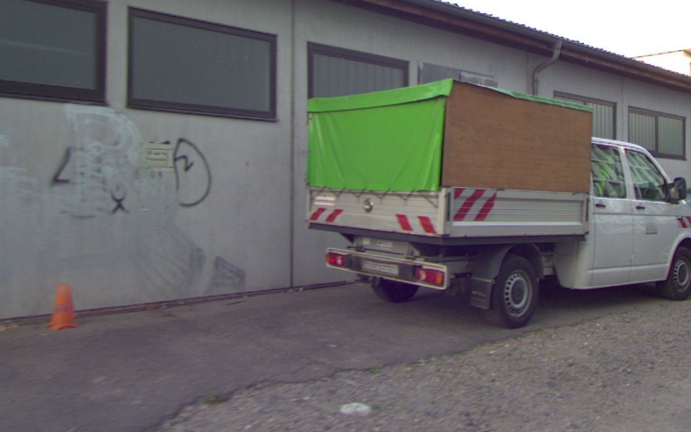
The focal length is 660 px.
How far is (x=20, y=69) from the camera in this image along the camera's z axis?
6024mm

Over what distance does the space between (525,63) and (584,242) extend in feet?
17.1

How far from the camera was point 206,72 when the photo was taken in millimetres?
7332

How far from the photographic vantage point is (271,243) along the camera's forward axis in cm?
796

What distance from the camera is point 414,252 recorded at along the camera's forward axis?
610 cm

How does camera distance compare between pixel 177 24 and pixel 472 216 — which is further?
pixel 177 24

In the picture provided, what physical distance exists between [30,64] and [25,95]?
294mm

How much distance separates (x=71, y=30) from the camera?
6.27m

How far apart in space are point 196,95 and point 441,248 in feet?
10.5

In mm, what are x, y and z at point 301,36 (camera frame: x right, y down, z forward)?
(-558, -2169, 8147)

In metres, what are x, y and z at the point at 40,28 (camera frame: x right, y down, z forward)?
(-2.89, -1.71, 6.09)

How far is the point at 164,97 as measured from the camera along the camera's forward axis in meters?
7.00

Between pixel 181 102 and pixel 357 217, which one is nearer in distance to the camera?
pixel 357 217

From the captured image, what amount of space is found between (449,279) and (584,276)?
4.66ft

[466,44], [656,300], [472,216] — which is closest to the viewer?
[472,216]

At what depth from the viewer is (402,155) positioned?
5923 mm

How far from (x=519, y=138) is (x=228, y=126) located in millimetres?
3308

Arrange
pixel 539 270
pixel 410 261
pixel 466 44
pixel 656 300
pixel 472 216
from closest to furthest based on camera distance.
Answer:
1. pixel 472 216
2. pixel 410 261
3. pixel 539 270
4. pixel 656 300
5. pixel 466 44

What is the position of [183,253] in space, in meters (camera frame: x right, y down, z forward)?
(-1.77, 0.39, 7.17)

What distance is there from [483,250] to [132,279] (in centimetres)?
356

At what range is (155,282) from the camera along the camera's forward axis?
275 inches

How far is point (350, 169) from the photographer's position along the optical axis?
6.47 meters

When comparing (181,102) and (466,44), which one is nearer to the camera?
(181,102)
